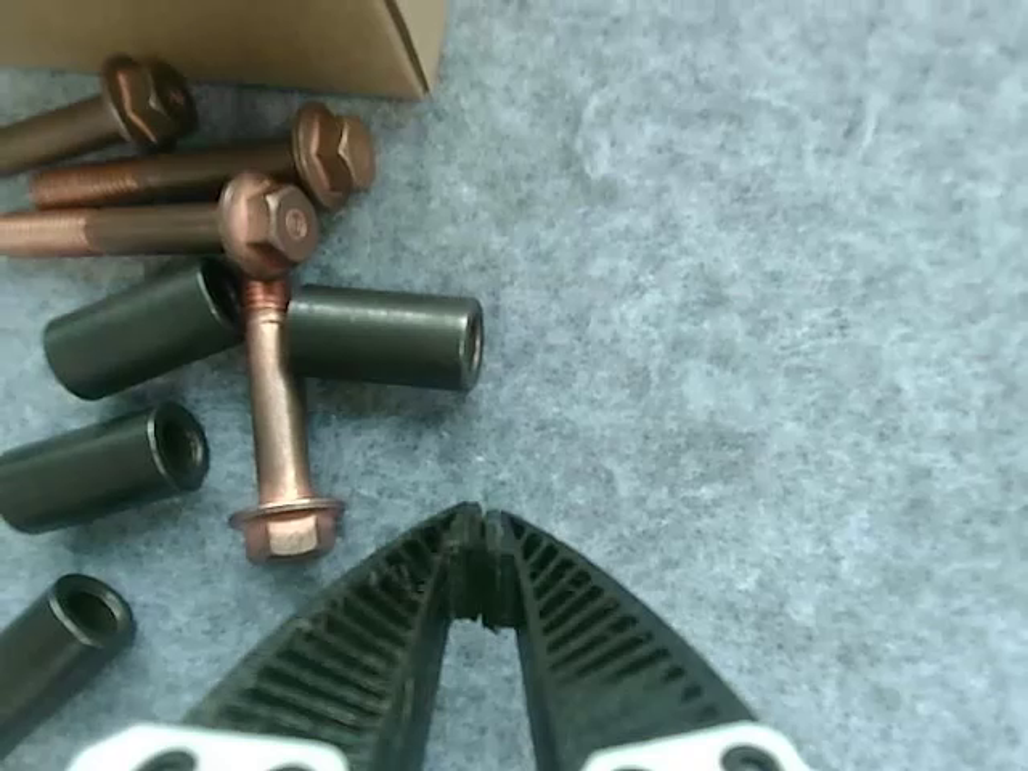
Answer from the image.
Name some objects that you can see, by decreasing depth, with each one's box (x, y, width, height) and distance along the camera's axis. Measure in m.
1. dark metal cylinder: [0, 96, 120, 81]; 0.154 m
2. copper flange bolt: [0, 55, 198, 120]; 0.150 m
3. copper flange bolt: [31, 101, 345, 109]; 0.140 m
4. dark metal cylinder: [43, 259, 200, 141]; 0.139 m
5. brown cardboard box: [0, 0, 447, 98]; 0.137 m
6. dark metal cylinder: [0, 403, 209, 130]; 0.136 m
7. dark metal cylinder: [288, 286, 195, 106]; 0.134 m
8. copper flange bolt: [231, 279, 111, 283]; 0.133 m
9. copper flange bolt: [0, 172, 318, 107]; 0.132 m
10. dark metal cylinder: [0, 575, 135, 183]; 0.131 m

